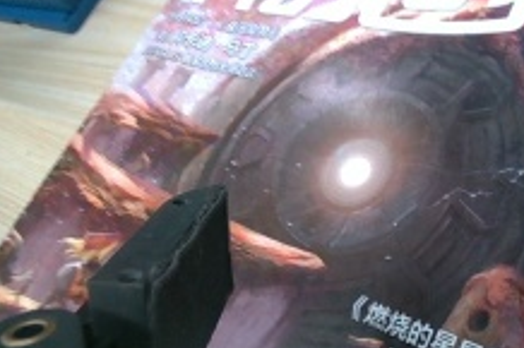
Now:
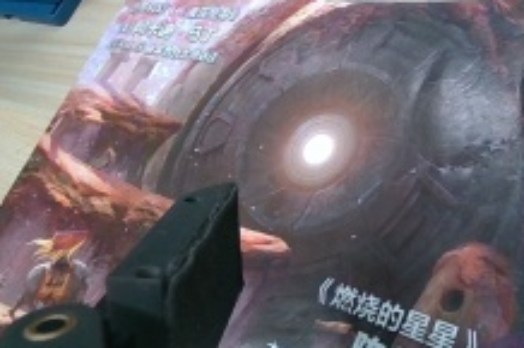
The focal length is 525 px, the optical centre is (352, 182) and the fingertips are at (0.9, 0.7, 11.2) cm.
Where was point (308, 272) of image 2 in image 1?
[343, 289]
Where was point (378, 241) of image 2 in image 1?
[411, 262]
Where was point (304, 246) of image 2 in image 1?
[339, 264]
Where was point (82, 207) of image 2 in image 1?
[115, 210]
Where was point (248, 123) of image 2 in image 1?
[286, 141]
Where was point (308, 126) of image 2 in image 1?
[346, 148]
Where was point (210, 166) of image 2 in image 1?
[247, 180]
